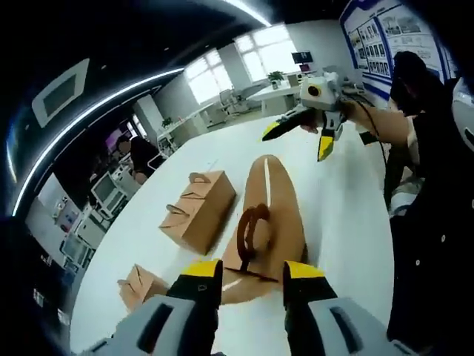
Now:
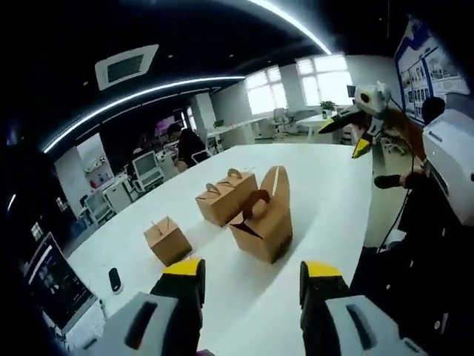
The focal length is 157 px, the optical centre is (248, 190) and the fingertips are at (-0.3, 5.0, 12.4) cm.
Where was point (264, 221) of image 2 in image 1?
[276, 252]
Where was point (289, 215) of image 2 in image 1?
[302, 230]
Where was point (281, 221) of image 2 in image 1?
[298, 246]
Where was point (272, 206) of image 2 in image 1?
[277, 225]
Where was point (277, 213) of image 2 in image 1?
[289, 235]
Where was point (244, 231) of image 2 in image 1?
[251, 276]
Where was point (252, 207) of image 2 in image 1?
[252, 237]
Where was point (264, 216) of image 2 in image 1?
[272, 245]
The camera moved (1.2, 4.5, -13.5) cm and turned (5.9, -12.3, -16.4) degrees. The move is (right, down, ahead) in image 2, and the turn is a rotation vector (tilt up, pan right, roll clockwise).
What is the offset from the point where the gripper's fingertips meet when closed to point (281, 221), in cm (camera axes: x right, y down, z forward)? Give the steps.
Same point in image 1: (298, 246)
Lens distortion: small
Corrected for the turn = (298, 246) rotated by (-5.9, 12.3, 16.4) degrees = (318, 290)
Disparity in y = 290 - 221 = 69 px
Pixels from centre = 290 - 190 = 100 px
Depth = (focal length * move down - pixels from centre * move ahead) / disparity = (157 * 4.5 - 100 * (-13.5)) / 69 = (706.5 - (-1350)) / 69 = 2056.5 / 69 = 29.8 cm
Right of the camera = (x - centre x) * depth / focal length = (281 - 248) * 29.8 / 157 = 6.3 cm
Down from the camera = (y - centre y) * depth / focal length = (221 - 190) * 29.8 / 157 = 5.9 cm
From the fingertips = (right, down, depth) - fingertips = (6.3, 5.9, 29.8) - (-0.3, 5.0, 12.4) = (6.6, 0.9, 17.4) cm
Would closing now pinch that exact spot? no
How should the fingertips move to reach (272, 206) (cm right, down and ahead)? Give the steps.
Same point in image 1: (277, 225)
Lens distortion: small
Corrected for the turn = (277, 225) rotated by (-5.9, 12.3, 16.4) degrees = (300, 258)
Disparity in y = 258 - 206 = 52 px
Pixels from centre = 258 - 190 = 68 px
Depth = (focal length * move down - pixels from centre * move ahead) / disparity = (157 * 4.5 - 68 * (-13.5)) / 52 = (706.5 - (-918)) / 52 = 1624.5 / 52 = 31.2 cm
Right of the camera = (x - centre x) * depth / focal length = (272 - 248) * 31.2 / 157 = 4.8 cm
Down from the camera = (y - centre y) * depth / focal length = (206 - 190) * 31.2 / 157 = 3.2 cm
From the fingertips = (right, down, depth) - fingertips = (4.8, 3.2, 31.2) - (-0.3, 5.0, 12.4) = (5.1, -1.8, 18.8) cm
Would closing now pinch that exact spot? no
